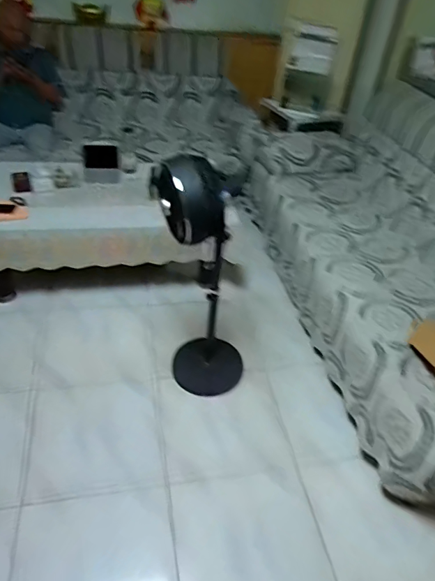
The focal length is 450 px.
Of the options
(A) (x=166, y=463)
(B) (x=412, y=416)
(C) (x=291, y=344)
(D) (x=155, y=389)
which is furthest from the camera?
(C) (x=291, y=344)

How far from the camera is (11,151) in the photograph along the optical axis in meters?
2.612

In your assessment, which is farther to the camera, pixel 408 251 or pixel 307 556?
pixel 408 251

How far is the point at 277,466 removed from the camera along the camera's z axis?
1778 millimetres

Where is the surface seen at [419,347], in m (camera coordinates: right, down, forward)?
(0.830, 0.234, 1.829)

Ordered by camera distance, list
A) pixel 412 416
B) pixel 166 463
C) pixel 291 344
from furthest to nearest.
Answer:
1. pixel 291 344
2. pixel 166 463
3. pixel 412 416

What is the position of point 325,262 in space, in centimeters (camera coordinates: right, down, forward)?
(53.5, -13.6, 222.9)

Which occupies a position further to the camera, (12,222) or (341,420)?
(12,222)

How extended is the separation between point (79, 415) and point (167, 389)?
1.294ft

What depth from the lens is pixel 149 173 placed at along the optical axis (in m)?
2.605

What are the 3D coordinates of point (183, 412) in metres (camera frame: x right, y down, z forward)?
(-0.151, 0.544, 2.008)

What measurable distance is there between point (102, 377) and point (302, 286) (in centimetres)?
113.4

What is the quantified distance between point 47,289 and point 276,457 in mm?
1484

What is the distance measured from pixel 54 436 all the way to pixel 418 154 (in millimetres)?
2398

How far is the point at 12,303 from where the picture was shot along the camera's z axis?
2.442 metres

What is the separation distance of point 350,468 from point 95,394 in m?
1.141

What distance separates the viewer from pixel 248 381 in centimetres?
213.2

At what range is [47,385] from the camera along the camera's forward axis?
2033 mm

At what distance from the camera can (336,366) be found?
7.109ft

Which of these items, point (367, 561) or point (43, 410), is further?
point (43, 410)

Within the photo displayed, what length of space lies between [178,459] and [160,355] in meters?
0.529

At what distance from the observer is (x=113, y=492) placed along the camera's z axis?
1.741 metres

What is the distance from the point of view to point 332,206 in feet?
8.959
